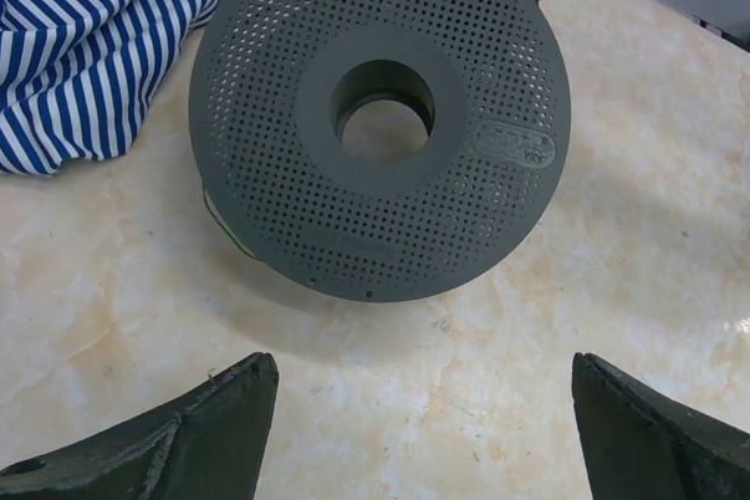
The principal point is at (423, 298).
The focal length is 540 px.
With x right, y down, z forward as the camera axes, give the position of the black round spool relative to the gripper's fingertips in metres. -> [-0.024, -0.054, 0.127]
